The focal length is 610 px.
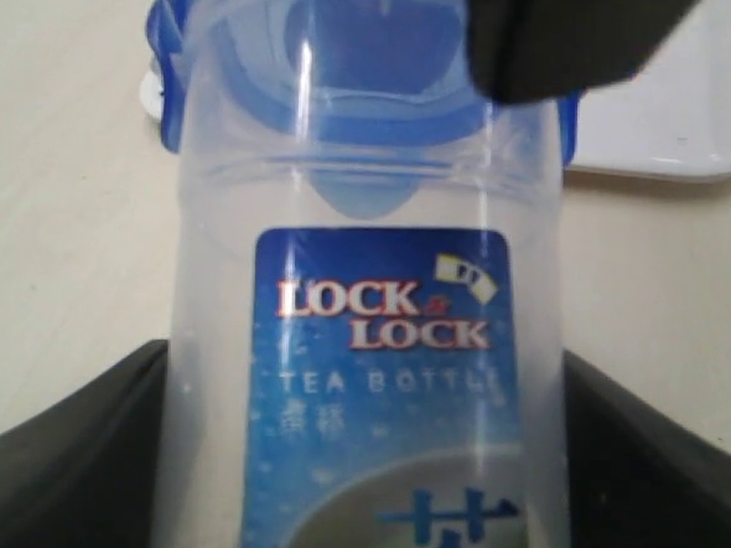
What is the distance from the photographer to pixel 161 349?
11.0cm

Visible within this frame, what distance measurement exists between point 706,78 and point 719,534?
9.30 inches

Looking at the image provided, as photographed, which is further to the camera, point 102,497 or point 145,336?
point 145,336

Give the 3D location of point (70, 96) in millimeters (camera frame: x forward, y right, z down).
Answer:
(305, -147, -89)

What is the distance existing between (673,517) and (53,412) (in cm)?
8.0

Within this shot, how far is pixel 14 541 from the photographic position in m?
0.06

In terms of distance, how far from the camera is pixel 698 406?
0.558ft

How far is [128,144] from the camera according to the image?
275 millimetres

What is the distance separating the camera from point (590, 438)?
9.5 cm

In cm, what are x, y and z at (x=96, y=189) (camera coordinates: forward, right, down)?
(26.0, -11.4, -3.6)

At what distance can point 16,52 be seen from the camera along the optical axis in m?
0.34

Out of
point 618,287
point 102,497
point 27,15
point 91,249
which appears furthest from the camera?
point 27,15

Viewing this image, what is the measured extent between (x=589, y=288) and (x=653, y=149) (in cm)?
6.9

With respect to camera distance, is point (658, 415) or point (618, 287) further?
point (618, 287)

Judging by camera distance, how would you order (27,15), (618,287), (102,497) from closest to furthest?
(102,497), (618,287), (27,15)

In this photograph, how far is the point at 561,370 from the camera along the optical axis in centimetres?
10.6

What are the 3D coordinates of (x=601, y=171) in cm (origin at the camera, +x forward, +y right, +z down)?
(22.4, 8.7, -3.8)

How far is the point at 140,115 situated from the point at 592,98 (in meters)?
0.20

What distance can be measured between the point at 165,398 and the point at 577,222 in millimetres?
159

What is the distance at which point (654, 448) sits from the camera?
0.08 metres

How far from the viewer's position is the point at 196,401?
90mm

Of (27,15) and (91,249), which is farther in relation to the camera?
(27,15)
